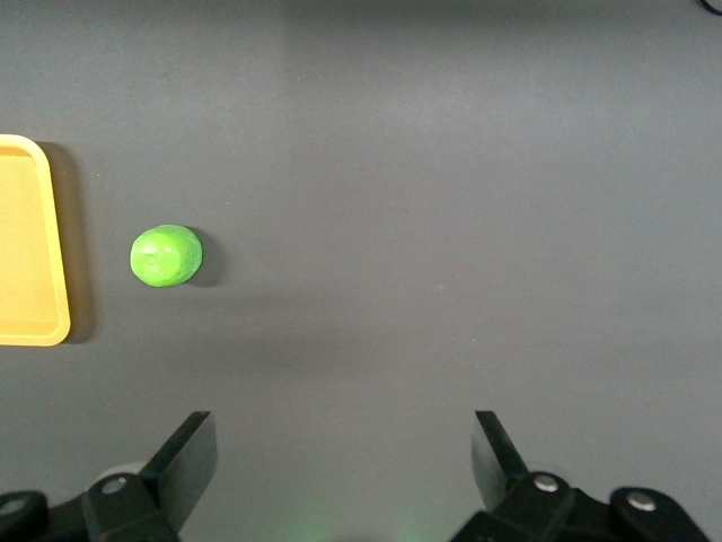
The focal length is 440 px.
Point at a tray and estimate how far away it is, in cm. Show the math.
Position in the image: (34, 296)
Edge pixels: (34, 143), (34, 344)
Span in pixels = 344 - 143 = 201 px
Actual span ≈ 25.9 cm
Distance = focal length * actual span / span in pixels = 440 * 25.9 / 201 = 56.7 cm
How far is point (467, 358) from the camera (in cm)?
59.4
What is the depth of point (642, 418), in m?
0.61
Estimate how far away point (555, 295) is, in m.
0.57
